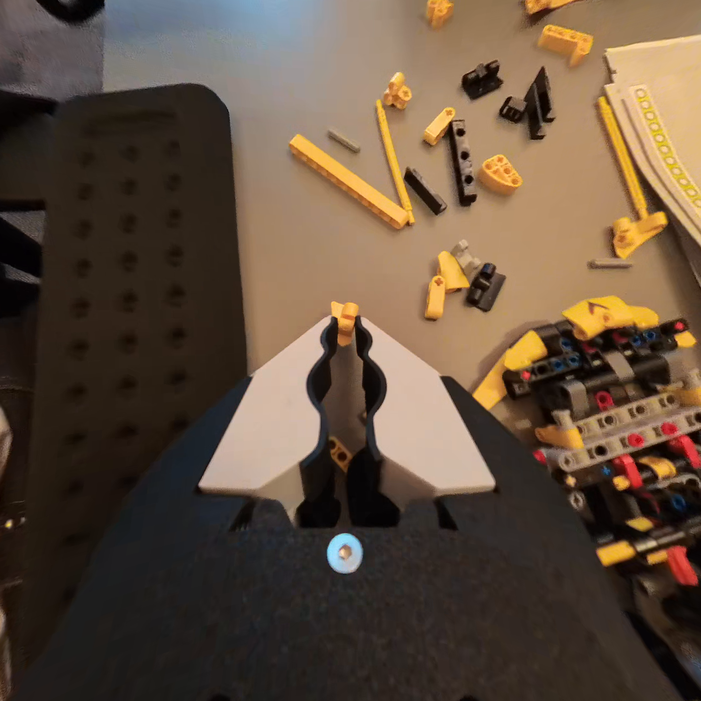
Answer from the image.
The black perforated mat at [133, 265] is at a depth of 150 millimeters.
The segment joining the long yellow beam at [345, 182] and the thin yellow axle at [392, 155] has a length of 35 millimeters.
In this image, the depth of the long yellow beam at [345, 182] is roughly 173 millimeters.
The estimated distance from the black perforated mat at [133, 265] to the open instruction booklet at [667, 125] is 327 millimeters.
